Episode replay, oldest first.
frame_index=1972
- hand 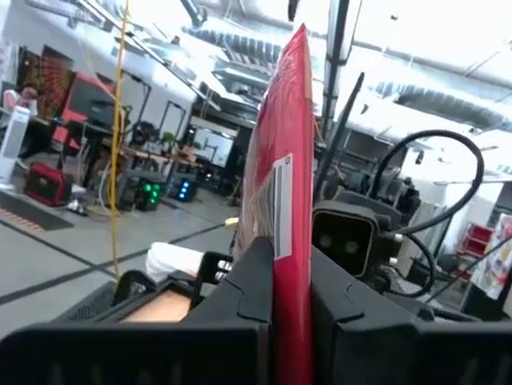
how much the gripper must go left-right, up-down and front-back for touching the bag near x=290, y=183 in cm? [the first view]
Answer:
right by 0.1, up by 2.9 and back by 1.5
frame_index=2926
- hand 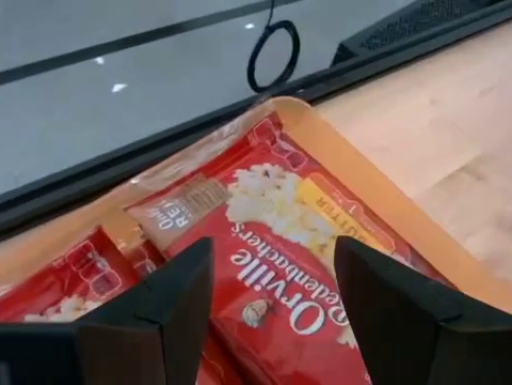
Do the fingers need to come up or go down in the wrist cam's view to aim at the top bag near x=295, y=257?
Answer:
down
